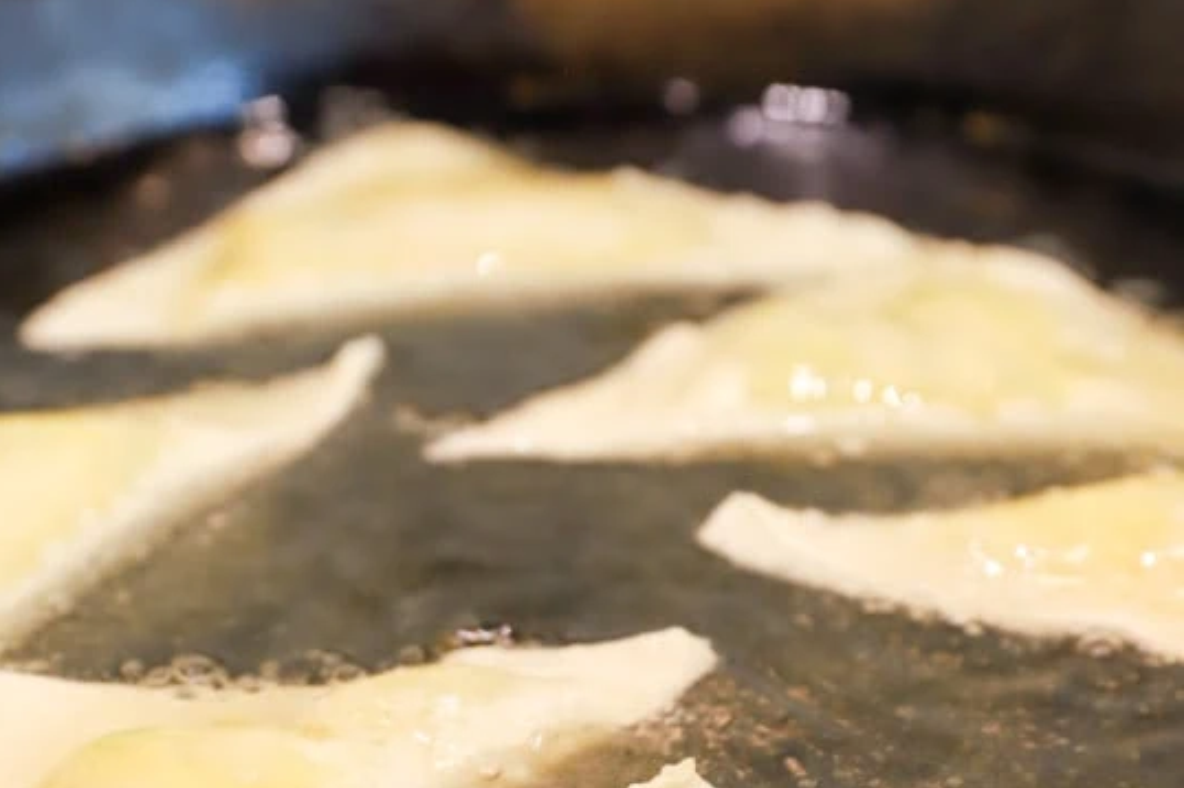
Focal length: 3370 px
What's the span of the wonton wrapper at (445, 243) along its longest direction (centimetres)? Tell me briefly.
Taking its longest dimension, the wonton wrapper at (445, 243) measures about 13.9 centimetres.

